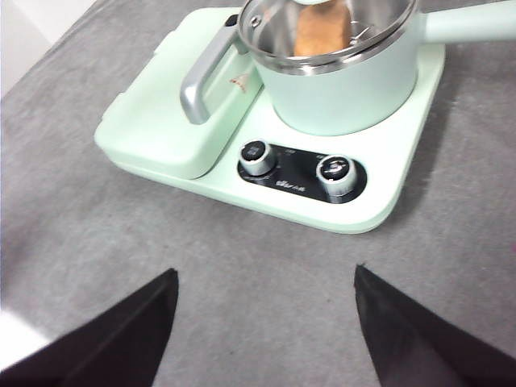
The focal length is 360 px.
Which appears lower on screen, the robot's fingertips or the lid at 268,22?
the robot's fingertips
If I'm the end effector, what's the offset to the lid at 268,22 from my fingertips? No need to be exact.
right 0 inches, then up 4 inches, then forward 12 inches
